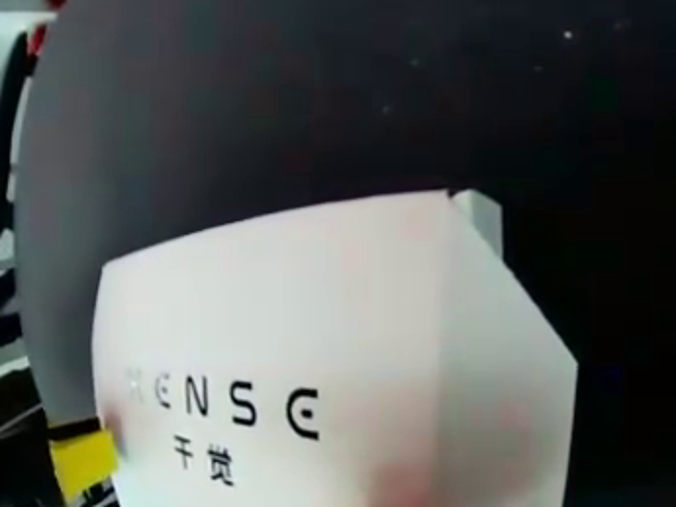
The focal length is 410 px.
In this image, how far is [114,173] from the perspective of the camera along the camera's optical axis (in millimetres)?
282

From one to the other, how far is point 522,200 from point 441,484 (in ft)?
0.303

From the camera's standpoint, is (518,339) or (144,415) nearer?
(518,339)

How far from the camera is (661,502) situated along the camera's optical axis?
3.59 inches

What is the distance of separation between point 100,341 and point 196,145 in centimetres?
11.7

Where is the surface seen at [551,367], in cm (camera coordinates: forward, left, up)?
(11.0, -6.5, -3.3)

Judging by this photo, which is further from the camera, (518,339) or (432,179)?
(432,179)

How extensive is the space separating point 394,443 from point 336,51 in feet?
0.514

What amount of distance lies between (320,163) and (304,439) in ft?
0.356

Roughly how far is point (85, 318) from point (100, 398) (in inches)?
6.74

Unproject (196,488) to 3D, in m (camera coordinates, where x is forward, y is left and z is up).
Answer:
(0.145, 0.065, -0.092)

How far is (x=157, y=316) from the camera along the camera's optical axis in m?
0.167

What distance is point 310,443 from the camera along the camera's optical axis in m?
0.115

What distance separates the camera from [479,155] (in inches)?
5.25

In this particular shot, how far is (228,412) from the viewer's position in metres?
0.136

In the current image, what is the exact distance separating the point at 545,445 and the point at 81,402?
458 mm

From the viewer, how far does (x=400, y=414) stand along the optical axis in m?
0.100

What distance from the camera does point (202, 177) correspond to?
21.6 centimetres

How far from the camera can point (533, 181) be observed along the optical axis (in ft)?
0.403

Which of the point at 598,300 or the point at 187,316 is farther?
the point at 187,316

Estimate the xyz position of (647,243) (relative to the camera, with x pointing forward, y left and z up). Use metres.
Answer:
(0.102, -0.093, 0.009)
